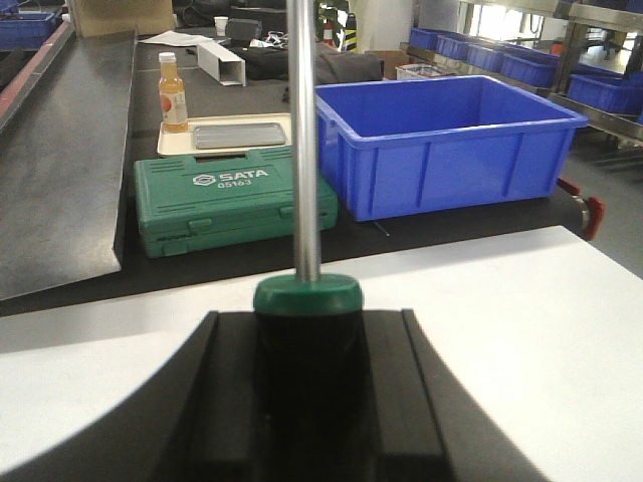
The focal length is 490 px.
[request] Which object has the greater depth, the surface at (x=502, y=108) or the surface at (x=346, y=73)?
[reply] the surface at (x=346, y=73)
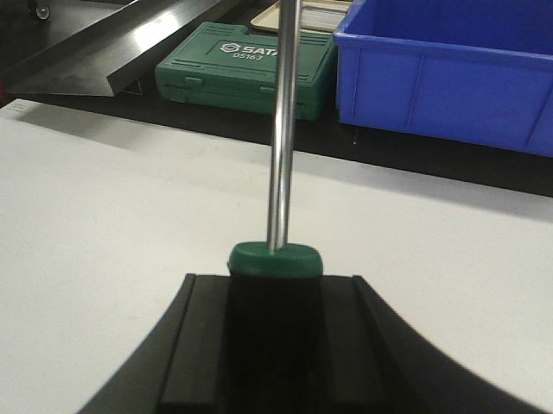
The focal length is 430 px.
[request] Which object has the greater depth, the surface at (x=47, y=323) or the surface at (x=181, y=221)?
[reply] the surface at (x=181, y=221)
